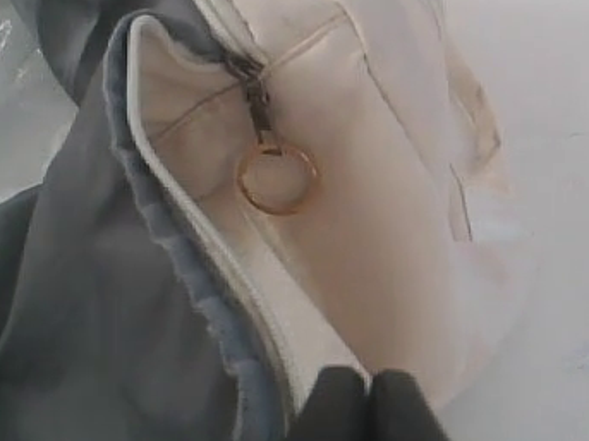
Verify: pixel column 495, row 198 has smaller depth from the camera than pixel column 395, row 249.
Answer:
no
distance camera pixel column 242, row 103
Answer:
29.5 cm
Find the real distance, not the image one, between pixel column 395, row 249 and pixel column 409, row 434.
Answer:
20.8 cm
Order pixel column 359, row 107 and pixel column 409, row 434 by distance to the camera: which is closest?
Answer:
pixel column 409, row 434
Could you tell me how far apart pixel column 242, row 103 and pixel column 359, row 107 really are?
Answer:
4.1 cm
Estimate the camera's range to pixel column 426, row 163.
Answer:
29.0 cm
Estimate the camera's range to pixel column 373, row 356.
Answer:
31.1 cm
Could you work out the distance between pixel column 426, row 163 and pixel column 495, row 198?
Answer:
12.3 cm
